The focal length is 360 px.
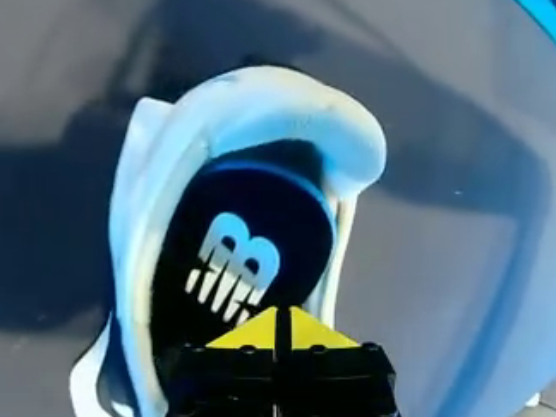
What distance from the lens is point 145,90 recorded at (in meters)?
0.17

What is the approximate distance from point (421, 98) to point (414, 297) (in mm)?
162

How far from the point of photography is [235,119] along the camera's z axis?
0.09 meters

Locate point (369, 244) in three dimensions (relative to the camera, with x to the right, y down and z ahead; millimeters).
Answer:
(65, 26, 249)

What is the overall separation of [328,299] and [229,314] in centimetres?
3.8

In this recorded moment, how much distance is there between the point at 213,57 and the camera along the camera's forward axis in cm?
18.2

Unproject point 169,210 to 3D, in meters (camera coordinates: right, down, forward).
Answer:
(-0.032, 0.001, 0.103)

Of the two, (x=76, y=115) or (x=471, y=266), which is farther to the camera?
(x=471, y=266)

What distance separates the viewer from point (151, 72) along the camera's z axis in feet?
0.56

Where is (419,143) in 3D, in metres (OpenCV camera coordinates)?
(0.108, -0.048, 0.258)

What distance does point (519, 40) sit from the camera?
321 millimetres

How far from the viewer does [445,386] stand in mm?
339

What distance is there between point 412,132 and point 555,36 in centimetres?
36.3

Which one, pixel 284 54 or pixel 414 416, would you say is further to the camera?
pixel 414 416

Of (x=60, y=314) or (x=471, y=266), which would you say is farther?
(x=471, y=266)

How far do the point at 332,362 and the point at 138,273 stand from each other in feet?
0.19

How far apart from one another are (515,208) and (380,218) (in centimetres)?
21.8

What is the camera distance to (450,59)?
26.5cm

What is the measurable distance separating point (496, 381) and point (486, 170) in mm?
331

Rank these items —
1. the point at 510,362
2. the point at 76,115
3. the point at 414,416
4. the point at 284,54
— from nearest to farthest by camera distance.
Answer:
the point at 76,115
the point at 284,54
the point at 414,416
the point at 510,362

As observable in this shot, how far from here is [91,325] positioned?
0.569 ft

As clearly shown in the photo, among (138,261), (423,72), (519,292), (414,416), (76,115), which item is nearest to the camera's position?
(138,261)

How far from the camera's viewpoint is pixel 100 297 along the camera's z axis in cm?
17.4
